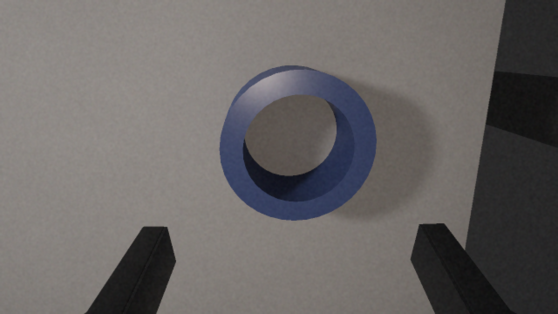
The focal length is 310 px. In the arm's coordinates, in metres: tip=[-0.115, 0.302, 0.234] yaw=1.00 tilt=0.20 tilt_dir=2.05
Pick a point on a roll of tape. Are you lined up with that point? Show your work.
Roll of tape: at (316, 182)
Spot straight below the gripper: (268, 129)
Error right in the picture ≈ 0.035 m
Error up in the picture ≈ -0.037 m
Picture right, in the arm's axes = (cos(yaw), sin(yaw)) = (cos(1.00), sin(1.00)) = (0.540, 0.841)
Picture up, in the arm's axes = (-sin(yaw), cos(yaw)) = (-0.841, 0.540)
Move = error right * picture right + error up * picture up = 0.035 * (0.540, 0.841) + (-0.037) * (-0.841, 0.540) = (0.050, 0.009) m
New position = tip + move = (-0.115, 0.302) + (0.050, 0.009) = (-0.065, 0.311) m
Length of the move = sqrt(0.050^2 + 0.009^2) = 0.051 m
Lined up (within 0.02 m)? 0.051 >= 0.02, so no
